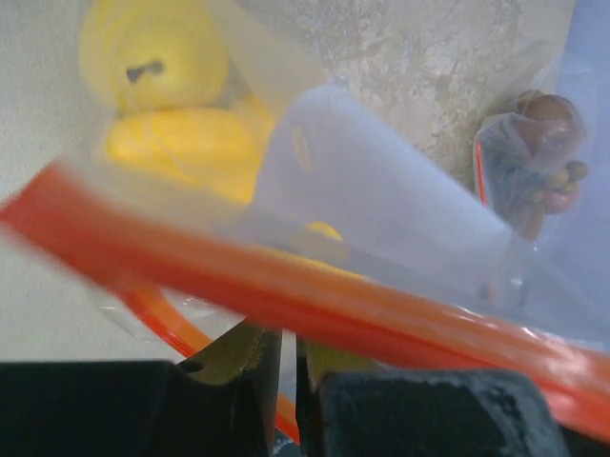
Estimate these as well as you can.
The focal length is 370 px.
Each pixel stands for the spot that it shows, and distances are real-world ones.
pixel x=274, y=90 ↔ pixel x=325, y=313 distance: 22.7 cm
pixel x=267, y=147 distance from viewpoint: 28.7 cm
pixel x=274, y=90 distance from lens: 28.2 cm
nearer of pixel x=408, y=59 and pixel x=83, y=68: pixel x=83, y=68
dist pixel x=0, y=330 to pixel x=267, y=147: 22.0 cm
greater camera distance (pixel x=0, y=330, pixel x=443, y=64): pixel x=443, y=64
